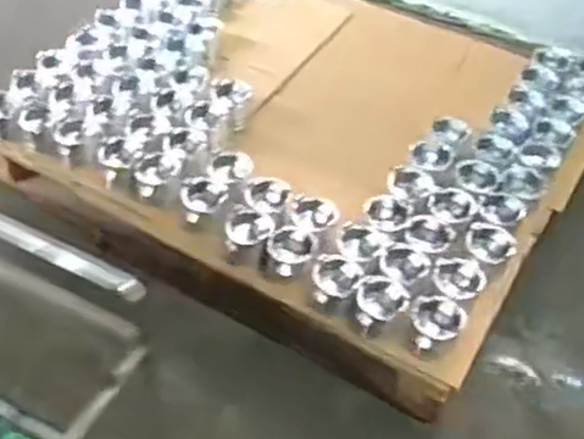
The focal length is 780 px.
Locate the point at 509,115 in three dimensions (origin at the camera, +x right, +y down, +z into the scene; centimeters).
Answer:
(48.8, -23.5, 179.9)

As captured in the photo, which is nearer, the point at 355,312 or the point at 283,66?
the point at 355,312

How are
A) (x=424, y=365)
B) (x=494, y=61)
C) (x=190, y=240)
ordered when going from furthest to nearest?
1. (x=494, y=61)
2. (x=190, y=240)
3. (x=424, y=365)

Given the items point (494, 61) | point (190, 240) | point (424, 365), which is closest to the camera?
point (424, 365)

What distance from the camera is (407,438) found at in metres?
1.53

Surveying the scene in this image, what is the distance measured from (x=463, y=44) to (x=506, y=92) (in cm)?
20.3

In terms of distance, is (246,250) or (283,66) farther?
(283,66)

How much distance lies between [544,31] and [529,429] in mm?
1198

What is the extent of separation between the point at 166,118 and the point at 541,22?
1168 millimetres

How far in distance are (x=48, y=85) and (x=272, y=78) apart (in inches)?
21.42

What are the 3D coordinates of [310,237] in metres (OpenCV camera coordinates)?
(0.034, 0.035, 1.514)

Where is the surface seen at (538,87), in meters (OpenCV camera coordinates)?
(0.572, -0.308, 1.862)

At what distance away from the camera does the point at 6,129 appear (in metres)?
1.69

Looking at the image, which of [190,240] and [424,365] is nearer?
[424,365]

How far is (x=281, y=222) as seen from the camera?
5.049 feet

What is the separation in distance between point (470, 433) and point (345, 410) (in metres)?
0.24

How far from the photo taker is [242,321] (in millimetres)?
1612

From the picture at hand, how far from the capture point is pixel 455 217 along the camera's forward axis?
5.183 ft

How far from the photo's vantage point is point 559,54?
76.51 inches

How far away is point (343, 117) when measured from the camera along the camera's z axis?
1.90m

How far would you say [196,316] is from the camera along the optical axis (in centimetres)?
161.6

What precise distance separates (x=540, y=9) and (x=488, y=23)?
0.15 meters

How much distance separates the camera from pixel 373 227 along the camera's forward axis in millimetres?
1536
